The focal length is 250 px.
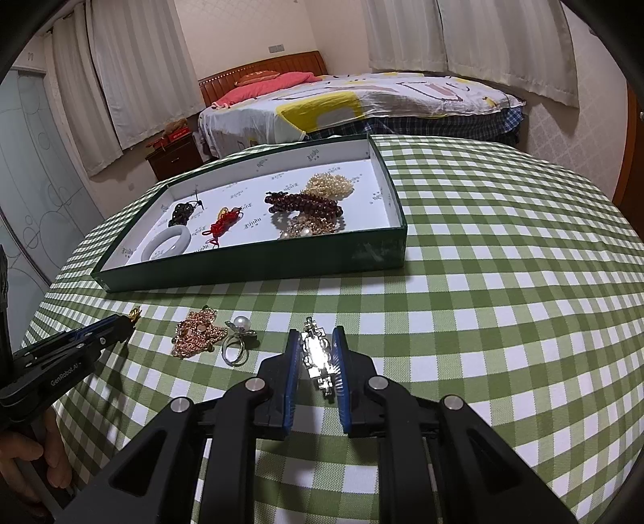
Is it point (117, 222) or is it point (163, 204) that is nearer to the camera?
point (163, 204)

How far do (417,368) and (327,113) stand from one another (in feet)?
1.832

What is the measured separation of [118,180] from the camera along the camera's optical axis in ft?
5.575

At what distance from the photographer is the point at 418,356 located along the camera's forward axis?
11.4cm

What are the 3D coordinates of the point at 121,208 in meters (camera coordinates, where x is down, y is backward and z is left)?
(-0.686, -1.872, 1.964)

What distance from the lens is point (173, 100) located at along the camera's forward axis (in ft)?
5.006

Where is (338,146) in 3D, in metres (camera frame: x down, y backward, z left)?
(-0.164, -0.281, -0.030)

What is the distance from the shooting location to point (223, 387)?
0.124 metres

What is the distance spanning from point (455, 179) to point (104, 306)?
42.0 cm

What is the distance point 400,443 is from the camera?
0.164ft

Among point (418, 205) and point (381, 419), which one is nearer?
point (381, 419)

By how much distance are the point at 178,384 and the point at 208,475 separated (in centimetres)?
11.1

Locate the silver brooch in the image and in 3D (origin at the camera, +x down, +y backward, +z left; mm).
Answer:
(318, 357), at (39, -115, -2)

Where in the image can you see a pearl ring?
(238, 341)

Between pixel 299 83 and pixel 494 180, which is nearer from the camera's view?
pixel 494 180

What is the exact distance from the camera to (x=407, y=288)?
0.145 m

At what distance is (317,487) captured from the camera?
0.261ft

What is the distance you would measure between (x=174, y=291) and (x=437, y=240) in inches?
8.61

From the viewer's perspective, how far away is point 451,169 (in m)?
0.241
